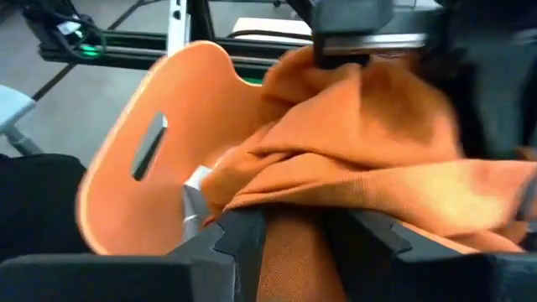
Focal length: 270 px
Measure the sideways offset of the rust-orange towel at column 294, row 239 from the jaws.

Left by 0.003 m.

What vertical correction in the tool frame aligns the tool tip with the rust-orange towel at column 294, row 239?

Down by 0.005 m.

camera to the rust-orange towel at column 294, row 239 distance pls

~0.093 m.

